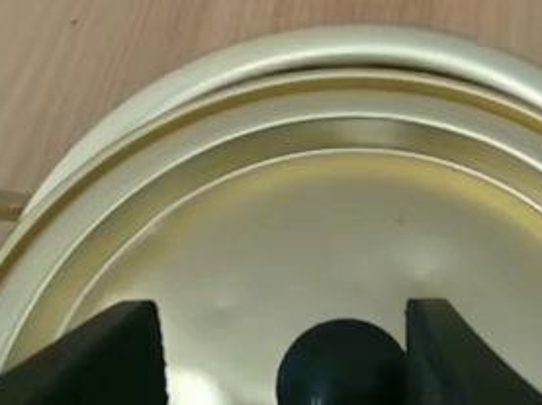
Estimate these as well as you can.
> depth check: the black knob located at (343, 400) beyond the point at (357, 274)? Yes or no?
No
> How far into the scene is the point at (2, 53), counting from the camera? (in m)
~0.285 meters
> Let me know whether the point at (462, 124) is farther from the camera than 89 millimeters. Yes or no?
Yes
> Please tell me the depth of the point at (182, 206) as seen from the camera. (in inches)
~6.6 inches
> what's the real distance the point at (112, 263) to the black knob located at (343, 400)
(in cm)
~6.5 centimeters
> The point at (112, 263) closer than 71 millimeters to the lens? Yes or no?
No
